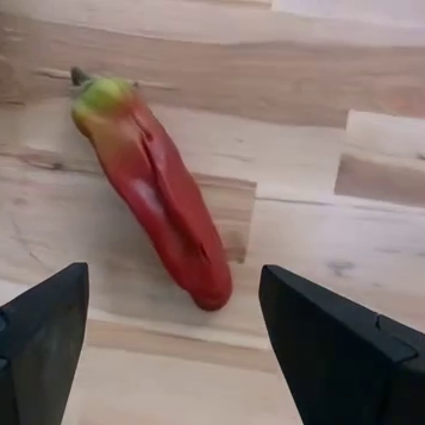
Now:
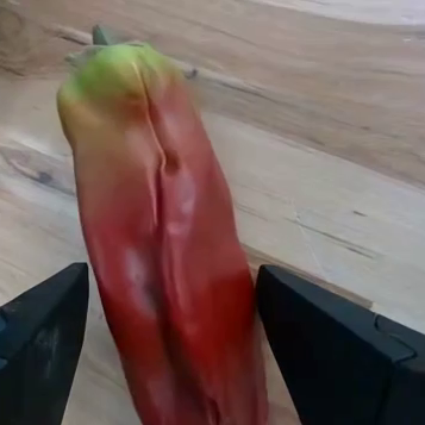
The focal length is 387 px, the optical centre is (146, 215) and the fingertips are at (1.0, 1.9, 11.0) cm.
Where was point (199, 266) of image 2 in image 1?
[175, 181]
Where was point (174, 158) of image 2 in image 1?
[148, 133]
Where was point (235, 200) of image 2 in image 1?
[179, 148]
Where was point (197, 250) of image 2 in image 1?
[172, 174]
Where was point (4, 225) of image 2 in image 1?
[37, 204]
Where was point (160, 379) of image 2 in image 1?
[172, 244]
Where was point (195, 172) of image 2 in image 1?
[159, 137]
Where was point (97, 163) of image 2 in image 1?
[107, 144]
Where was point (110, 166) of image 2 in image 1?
[115, 144]
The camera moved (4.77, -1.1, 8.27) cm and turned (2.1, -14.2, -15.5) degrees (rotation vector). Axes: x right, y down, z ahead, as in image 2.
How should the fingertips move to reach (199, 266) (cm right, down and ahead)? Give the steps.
In image 1: (175, 181)
Lens distortion: small
Without the rotation = (175, 181) rotated by (-2.1, 14.2, 15.5) degrees = (281, 217)
Shift in x = 281 − 199 = 82 px
Pixels from centre = 281 − 146 = 135 px
Depth = (focal length × move right − pixels from centre × move ahead) ÷ shift = (387 × 4.77 − 135 × 8.27) ÷ 82 = (1845.99 − 1116.45) ÷ 82 = 729.54 ÷ 82 = 8.9 cm
Right of the camera = (x − centre x) × depth ÷ focal length = (199 − 146) × 8.9 ÷ 387 = 1.2 cm
Down from the camera = (y − centre y) × depth ÷ focal length = (266 − 215) × 8.9 ÷ 387 = 1.2 cm
From the fingertips = (right, down, depth) − fingertips = (1.2, 1.2, 8.9) − (1.0, 1.9, 11.0) = (0.2, -0.7, -2.1) cm
If I closed now, would that point be between the fingertips? maybe
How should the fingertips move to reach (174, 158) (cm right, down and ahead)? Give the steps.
In image 1: (148, 133)
Lens distortion: small
Without the rotation = (148, 133) rotated by (-2.1, 14.2, 15.5) degrees = (266, 162)
Shift in x = 266 − 174 = 92 px
Pixels from centre = 266 − 146 = 120 px
Depth = (focal length × move right − pixels from centre × move ahead) ÷ shift = (387 × 4.77 − 120 × 8.27) ÷ 92 = (1845.99 − 992.4) ÷ 92 = 853.59 ÷ 92 = 9.3 cm
Right of the camera = (x − centre x) × depth ÷ focal length = (174 − 146) × 9.3 ÷ 387 = 0.7 cm
Down from the camera = (y − centre y) × depth ÷ focal length = (158 − 215) × 9.3 ÷ 387 = -1.4 cm
From the fingertips = (right, down, depth) − fingertips = (0.7, -1.4, 9.3) − (1.0, 1.9, 11.0) = (-0.3, -3.3, -1.7) cm
If I closed now, would that point be between the fingertips? no
